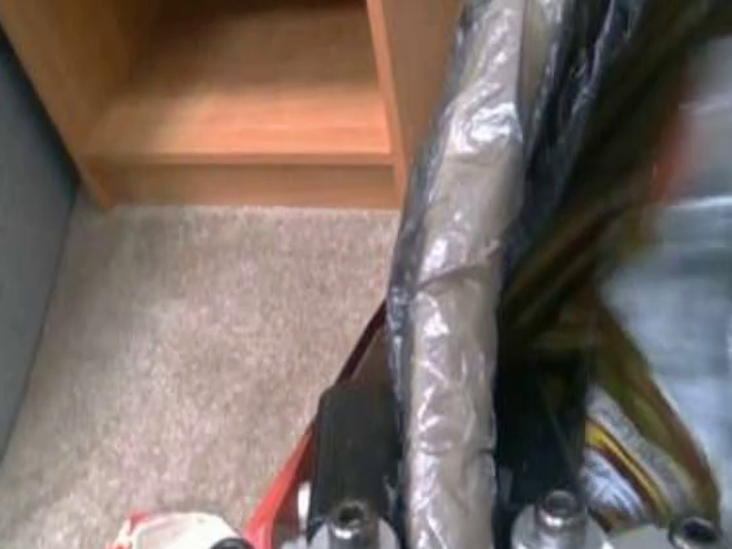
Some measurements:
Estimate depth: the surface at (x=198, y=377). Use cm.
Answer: 68.0 cm.
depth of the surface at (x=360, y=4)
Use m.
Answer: 0.855 m.
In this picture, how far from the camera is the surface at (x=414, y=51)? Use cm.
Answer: 68.3 cm.
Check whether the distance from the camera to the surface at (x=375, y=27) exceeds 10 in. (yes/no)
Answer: Yes.
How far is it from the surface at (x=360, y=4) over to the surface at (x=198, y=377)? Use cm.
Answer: 42.1 cm.
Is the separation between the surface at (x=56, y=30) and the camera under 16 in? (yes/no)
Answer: No.
